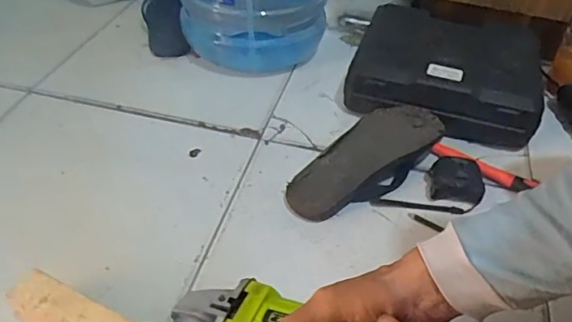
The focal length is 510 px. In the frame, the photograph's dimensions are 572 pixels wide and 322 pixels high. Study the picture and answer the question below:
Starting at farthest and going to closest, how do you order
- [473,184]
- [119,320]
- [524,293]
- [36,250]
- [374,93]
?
[374,93] > [473,184] > [36,250] > [119,320] > [524,293]

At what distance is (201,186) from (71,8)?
1.908 feet

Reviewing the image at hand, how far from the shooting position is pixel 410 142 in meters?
0.680

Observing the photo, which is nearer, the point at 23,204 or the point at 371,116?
the point at 23,204

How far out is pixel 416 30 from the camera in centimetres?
85.9

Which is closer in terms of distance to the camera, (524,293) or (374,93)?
(524,293)

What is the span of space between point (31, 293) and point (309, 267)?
0.301m

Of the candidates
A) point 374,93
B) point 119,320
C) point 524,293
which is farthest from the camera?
point 374,93

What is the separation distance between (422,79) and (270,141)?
242 millimetres

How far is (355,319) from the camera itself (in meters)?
0.380

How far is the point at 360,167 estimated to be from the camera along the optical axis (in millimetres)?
665

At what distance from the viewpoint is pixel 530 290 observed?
0.365 meters

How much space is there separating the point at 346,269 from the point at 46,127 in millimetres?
485

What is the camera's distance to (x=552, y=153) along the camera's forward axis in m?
0.804

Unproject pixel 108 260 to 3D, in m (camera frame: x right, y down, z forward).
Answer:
(-0.210, 0.118, 0.601)

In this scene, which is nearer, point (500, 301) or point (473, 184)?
point (500, 301)

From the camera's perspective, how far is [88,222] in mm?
645

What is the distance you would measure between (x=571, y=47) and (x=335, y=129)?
0.419 meters

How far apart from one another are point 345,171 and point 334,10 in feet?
1.405

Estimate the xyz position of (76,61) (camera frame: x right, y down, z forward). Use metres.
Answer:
(-0.368, -0.175, 0.895)

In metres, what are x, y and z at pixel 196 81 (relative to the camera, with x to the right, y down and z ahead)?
(-0.154, -0.136, 0.874)

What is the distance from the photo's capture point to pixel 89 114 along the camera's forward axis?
783mm

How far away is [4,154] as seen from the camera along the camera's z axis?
2.302 feet
